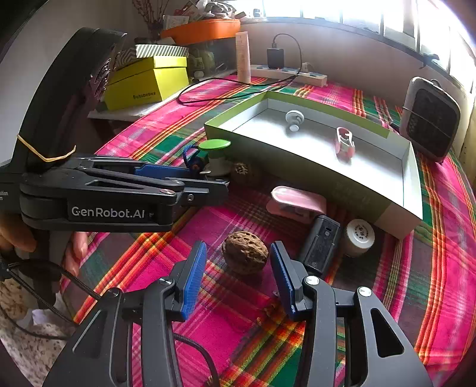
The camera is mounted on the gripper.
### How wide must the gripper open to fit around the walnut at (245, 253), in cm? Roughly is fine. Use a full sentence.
A gripper closing on the walnut at (245, 253) needs an opening of about 3 cm.

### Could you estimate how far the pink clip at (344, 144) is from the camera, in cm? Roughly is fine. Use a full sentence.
Measured from the camera, the pink clip at (344, 144) is 18 cm away.

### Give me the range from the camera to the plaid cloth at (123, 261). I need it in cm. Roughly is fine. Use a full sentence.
From where the picture was taken, the plaid cloth at (123, 261) is about 14 cm away.

